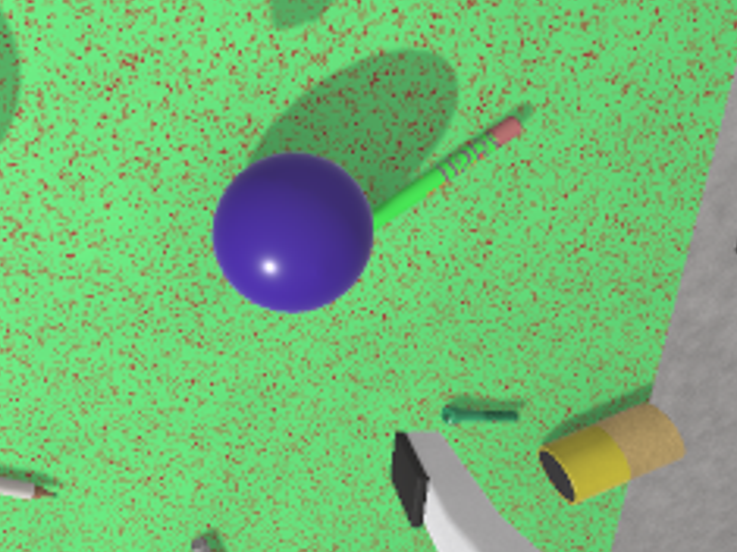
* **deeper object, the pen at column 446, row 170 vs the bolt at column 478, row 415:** The bolt
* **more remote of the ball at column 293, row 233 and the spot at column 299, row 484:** The spot at column 299, row 484
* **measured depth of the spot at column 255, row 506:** 346 mm
